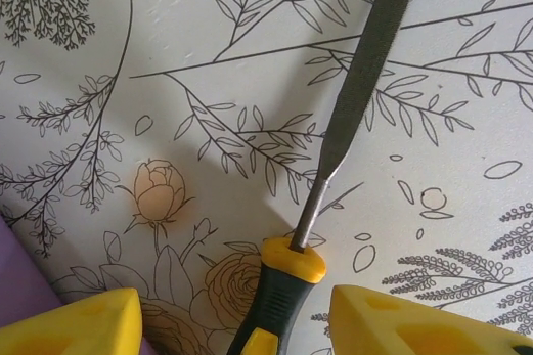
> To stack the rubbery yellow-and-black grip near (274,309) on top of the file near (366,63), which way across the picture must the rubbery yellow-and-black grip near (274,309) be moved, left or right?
right
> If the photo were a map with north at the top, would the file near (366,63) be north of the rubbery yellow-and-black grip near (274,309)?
yes
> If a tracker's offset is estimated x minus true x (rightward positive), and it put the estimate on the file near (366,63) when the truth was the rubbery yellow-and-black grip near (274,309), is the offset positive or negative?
positive
